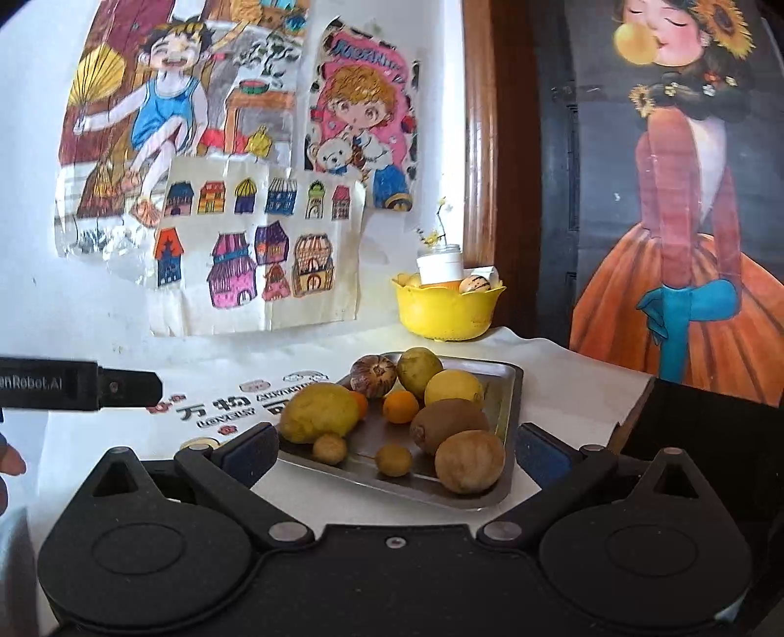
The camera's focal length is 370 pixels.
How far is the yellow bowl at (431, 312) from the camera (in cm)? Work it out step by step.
Physical size ≈ 16.5 cm
Opposite edges: (397, 304), (492, 315)
Apparent size = √((492 - 397)² + (315 - 304)²) = 96 px
Distance from the camera = focal length × physical size / apparent size = 370 × 16.5 / 96 = 63.6 cm
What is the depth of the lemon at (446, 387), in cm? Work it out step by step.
Physical size ≈ 5.3 cm
Opposite edges: (426, 386), (483, 389)
Apparent size = √((483 - 426)² + (389 - 386)²) = 57 px
Distance from the camera = focal length × physical size / apparent size = 370 × 5.3 / 57 = 34.4 cm
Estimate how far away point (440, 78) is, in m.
0.68
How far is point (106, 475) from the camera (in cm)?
6.1
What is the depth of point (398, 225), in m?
0.70
